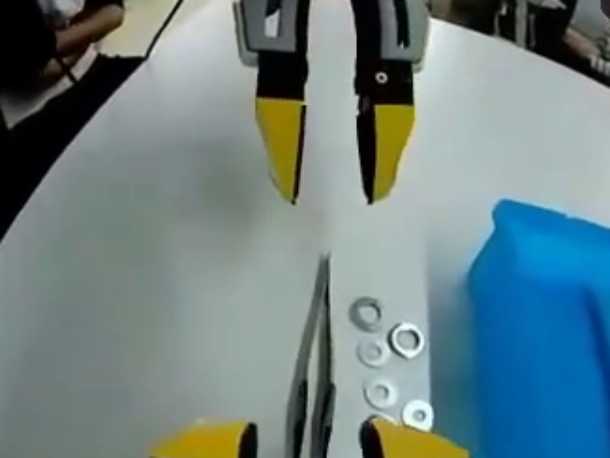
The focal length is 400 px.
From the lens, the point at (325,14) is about 50.4 centimeters away.
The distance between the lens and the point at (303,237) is 22.6 centimeters.
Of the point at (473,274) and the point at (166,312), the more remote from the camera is the point at (473,274).
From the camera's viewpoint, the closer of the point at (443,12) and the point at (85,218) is the point at (85,218).
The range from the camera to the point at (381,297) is 20.5 centimeters.
